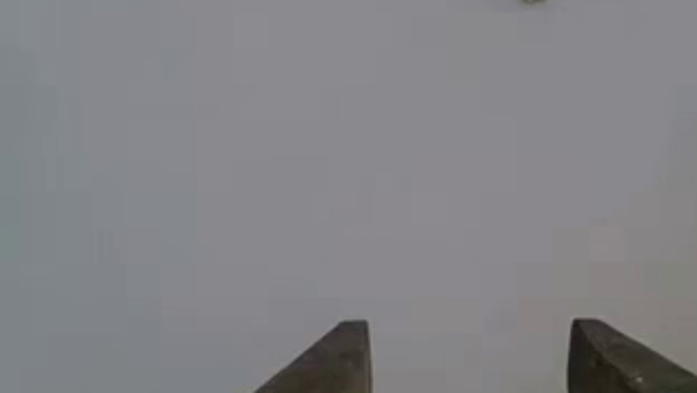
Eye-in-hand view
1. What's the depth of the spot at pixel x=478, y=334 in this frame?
The distance between the lens and the spot at pixel x=478, y=334 is 20.8 cm.
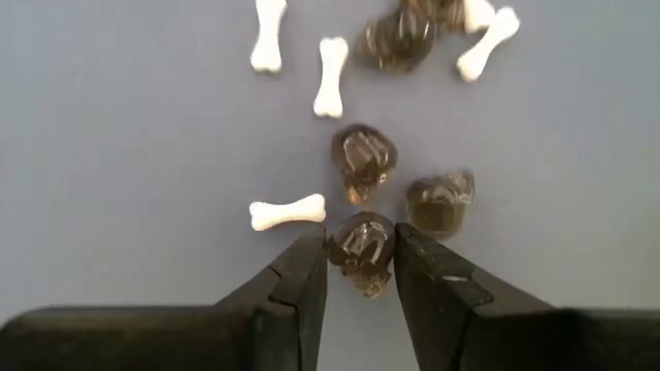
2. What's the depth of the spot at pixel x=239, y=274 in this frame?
The distance between the lens and the spot at pixel x=239, y=274 is 11.4 cm.
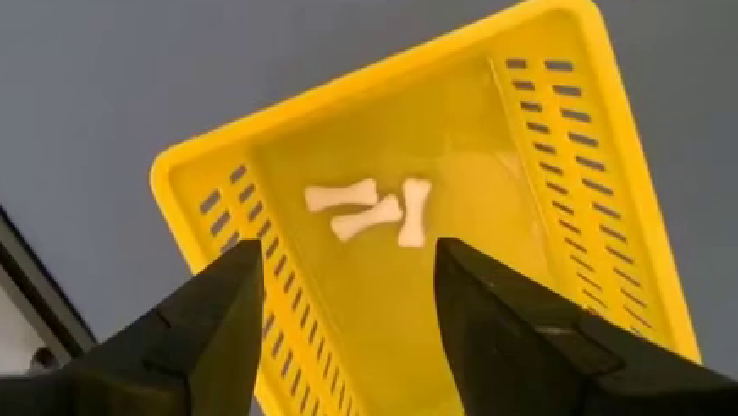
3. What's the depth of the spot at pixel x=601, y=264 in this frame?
The distance between the lens and the spot at pixel x=601, y=264 is 17.7 cm.
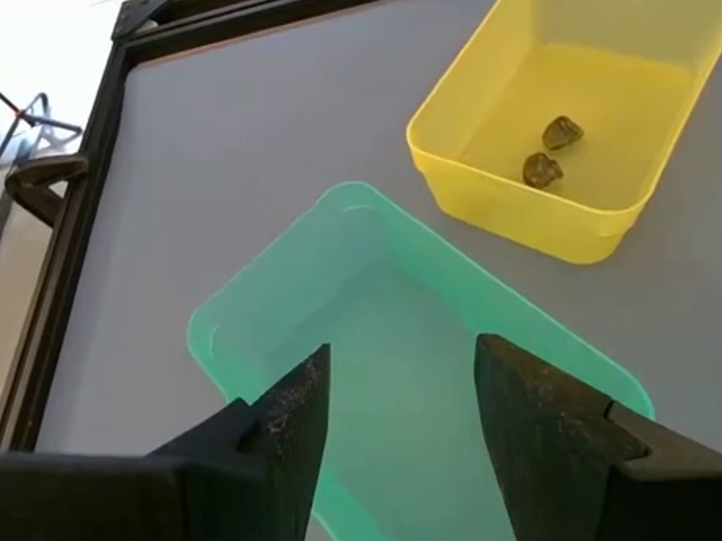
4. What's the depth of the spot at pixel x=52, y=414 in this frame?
The distance between the lens and the spot at pixel x=52, y=414 is 33.0 cm.
